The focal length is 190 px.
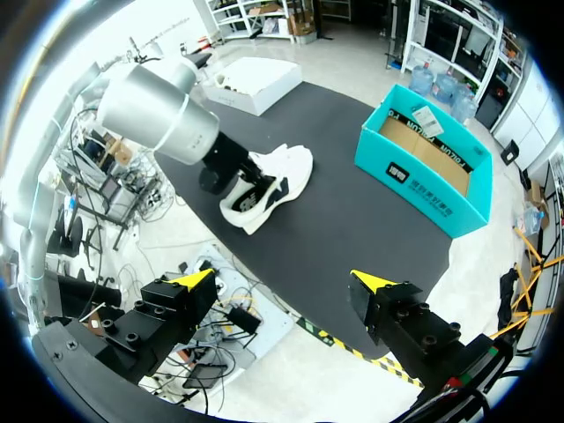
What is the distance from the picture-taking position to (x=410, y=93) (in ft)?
1.332

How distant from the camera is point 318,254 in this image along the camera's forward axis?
17.48 inches

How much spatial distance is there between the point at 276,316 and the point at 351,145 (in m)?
0.999

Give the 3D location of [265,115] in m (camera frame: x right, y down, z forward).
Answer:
(-0.068, -0.354, 0.649)

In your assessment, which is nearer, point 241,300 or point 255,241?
point 255,241

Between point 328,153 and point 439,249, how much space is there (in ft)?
1.455

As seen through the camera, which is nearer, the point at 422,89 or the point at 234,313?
the point at 234,313

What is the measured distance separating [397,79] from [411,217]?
2478mm

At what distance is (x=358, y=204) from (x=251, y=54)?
361.7 cm

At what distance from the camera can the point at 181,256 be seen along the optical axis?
4.402ft

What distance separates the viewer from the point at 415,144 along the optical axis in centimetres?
49.4

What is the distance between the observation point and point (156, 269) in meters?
1.338

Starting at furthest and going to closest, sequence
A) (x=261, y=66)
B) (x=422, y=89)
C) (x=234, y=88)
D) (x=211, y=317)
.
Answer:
(x=422, y=89) → (x=211, y=317) → (x=261, y=66) → (x=234, y=88)

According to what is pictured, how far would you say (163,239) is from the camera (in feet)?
4.687

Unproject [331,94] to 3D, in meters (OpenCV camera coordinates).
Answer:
(0.196, -0.459, 0.641)

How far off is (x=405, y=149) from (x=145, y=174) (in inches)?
89.31

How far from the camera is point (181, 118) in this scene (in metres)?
0.201

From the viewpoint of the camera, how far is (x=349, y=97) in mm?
624

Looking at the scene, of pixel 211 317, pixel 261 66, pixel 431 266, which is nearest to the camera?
pixel 431 266

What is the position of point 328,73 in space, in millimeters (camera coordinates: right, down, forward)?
(577, -1733, 1906)

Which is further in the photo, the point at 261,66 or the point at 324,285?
the point at 261,66

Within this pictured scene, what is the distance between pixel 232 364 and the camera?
695 millimetres

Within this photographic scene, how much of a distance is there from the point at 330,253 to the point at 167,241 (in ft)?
4.960
